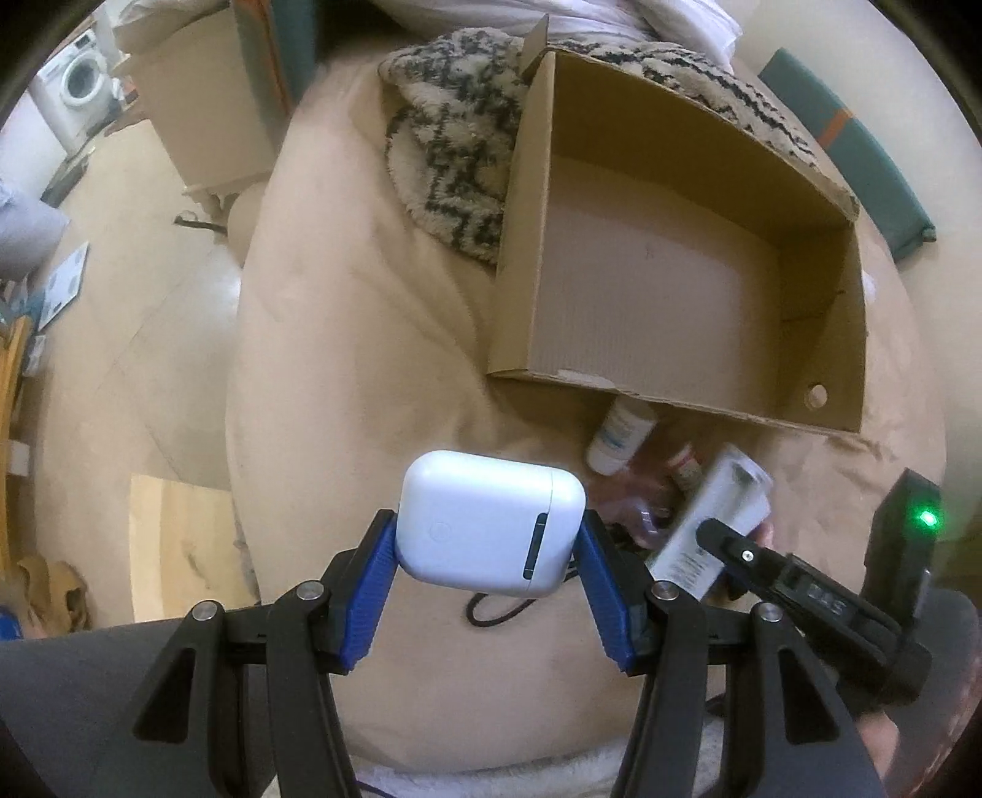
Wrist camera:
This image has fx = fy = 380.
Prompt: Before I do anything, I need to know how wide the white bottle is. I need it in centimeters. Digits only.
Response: 2.6

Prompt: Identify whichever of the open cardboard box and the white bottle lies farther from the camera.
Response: open cardboard box

